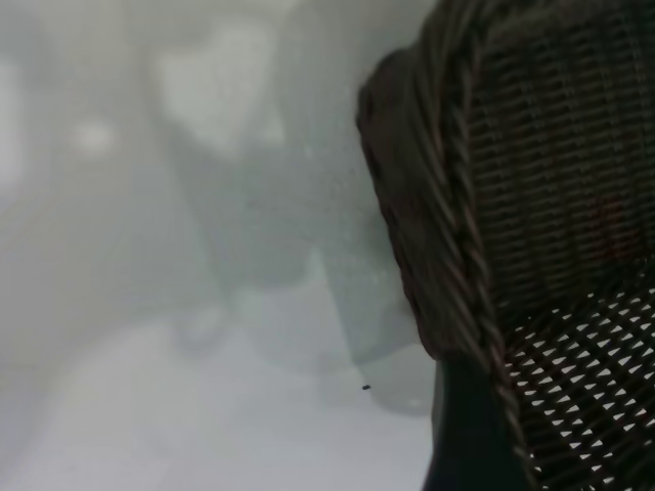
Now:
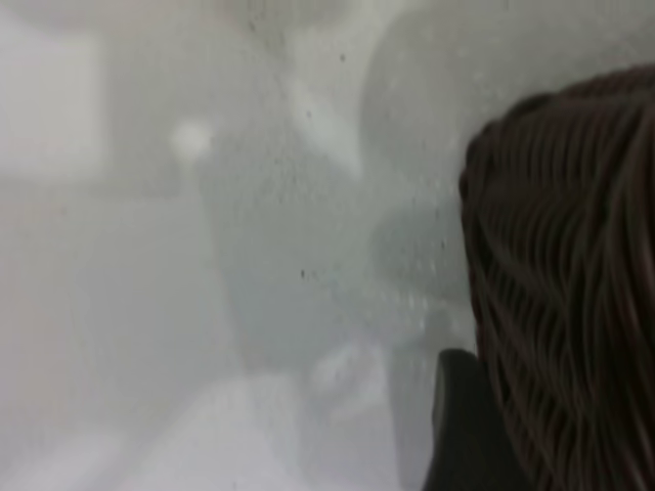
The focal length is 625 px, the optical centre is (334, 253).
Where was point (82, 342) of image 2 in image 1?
[88, 273]
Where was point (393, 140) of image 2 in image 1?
[298, 91]
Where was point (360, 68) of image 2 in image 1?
[263, 39]
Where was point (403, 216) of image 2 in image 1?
[317, 149]
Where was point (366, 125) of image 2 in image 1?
[276, 82]
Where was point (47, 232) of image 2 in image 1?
[49, 193]
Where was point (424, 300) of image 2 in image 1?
[344, 212]
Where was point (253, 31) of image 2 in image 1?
[177, 23]
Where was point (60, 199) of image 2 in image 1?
[55, 168]
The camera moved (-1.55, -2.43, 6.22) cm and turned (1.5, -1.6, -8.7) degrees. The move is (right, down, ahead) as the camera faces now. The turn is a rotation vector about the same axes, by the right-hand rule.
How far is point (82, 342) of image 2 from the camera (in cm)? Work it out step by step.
Match in image 1: (88, 273)
Lens distortion: small
Without the rotation = (88, 273) rotated by (-1.5, 1.6, 8.7) degrees = (106, 253)
Parallax in y = 253 - 342 = -89 px
Pixels from centre = 253 - 253 = 0 px
Depth = (focal length * move down - pixels from centre * move ahead) / parallax = (625 * (-2.43) - 0 * 6.22) / (-89) = (-1518.75 - 0) / (-89) = -1518.75 / (-89) = 17.1 cm
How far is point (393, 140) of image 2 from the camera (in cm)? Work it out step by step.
Match in image 1: (298, 91)
Lens distortion: small
Without the rotation = (298, 91) rotated by (-1.5, 1.6, 8.7) degrees = (339, 106)
Parallax in x = 339 - 393 = -54 px
Pixels from centre = 339 - 334 = 5 px
Depth = (focal length * move right - pixels from centre * move ahead) / parallax = (625 * (-1.55) - 5 * 6.22) / (-54) = (-968.75 - 31.1) / (-54) = -999.85 / (-54) = 18.5 cm
